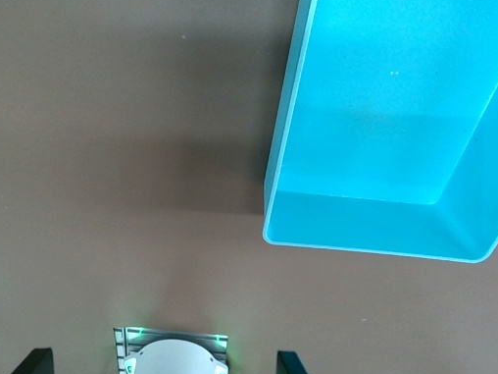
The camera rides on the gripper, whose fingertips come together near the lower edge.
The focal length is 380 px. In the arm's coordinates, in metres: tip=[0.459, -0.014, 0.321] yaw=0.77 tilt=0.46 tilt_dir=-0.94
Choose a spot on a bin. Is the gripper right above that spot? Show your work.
Bin: at (286, 132)
Spot straight below the gripper: (199, 120)
Gap right in the image ≈ 0.080 m
Gap up in the image ≈ 0.024 m, after correcting for the viewing angle (in raw pixels, the point is below the landing spot)
Image right, in the arm's axes = (cos(yaw), sin(yaw)) = (cos(0.77), sin(0.77)) = (0.718, 0.696)
Image up, in the arm's axes = (-sin(yaw), cos(yaw)) = (-0.696, 0.718)
Move = gap right × image right + gap up × image up = 0.080 × (0.718, 0.696) + 0.024 × (-0.696, 0.718) = (0.041, 0.073) m
New position = tip + move = (0.459, -0.014) + (0.041, 0.073) = (0.500, 0.059) m
Distance to move = √(0.041² + 0.073²) = 0.084 m
Lined up (within 0.02 m)? 0.084 ≥ 0.02, so no
